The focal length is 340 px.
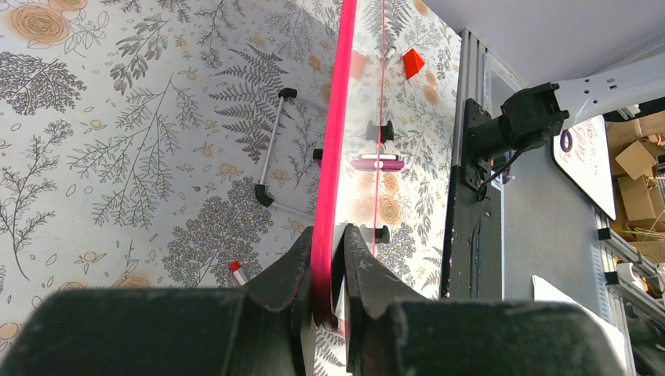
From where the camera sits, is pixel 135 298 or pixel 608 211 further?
pixel 608 211

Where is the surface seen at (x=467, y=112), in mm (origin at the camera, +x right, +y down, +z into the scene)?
(252, -149, 633)

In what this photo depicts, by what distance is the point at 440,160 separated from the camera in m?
0.558

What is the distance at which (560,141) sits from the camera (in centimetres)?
82.9

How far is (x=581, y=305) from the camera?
0.665 m

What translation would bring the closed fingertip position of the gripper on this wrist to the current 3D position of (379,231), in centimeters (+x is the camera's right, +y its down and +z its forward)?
(5.9, 3.2, 27.8)

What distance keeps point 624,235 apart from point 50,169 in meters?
3.824

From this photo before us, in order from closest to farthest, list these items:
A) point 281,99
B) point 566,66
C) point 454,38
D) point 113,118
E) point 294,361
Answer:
1. point 294,361
2. point 113,118
3. point 281,99
4. point 454,38
5. point 566,66

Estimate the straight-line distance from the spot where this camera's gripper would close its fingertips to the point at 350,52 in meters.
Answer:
0.076

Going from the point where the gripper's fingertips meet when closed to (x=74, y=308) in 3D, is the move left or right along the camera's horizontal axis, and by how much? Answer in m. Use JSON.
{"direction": "left", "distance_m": 0.024}

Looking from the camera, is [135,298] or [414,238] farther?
[414,238]

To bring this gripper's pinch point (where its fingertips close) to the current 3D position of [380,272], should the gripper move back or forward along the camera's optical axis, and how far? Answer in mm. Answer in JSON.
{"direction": "back", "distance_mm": 56}

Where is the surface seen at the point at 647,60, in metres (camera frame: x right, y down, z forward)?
(0.426, -0.178, 0.455)

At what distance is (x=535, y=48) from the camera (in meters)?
0.769

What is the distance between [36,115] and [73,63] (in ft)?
0.196

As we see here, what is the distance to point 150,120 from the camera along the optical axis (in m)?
0.322

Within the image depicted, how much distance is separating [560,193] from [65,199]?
34.90 inches

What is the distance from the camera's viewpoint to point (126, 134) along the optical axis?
1.006ft

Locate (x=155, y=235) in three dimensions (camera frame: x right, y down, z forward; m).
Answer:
(-0.157, 0.039, 0.295)

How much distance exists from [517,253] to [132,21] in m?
0.655

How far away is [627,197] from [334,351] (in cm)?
371.9

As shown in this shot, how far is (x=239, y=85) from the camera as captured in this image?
1.274 ft

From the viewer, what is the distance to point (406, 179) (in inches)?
19.57

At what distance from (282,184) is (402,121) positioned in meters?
0.248

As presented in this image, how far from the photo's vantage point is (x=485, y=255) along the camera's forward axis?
541 mm

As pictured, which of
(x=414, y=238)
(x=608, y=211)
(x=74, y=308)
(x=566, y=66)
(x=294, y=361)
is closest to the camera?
(x=74, y=308)

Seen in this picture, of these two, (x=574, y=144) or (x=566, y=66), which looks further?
(x=574, y=144)
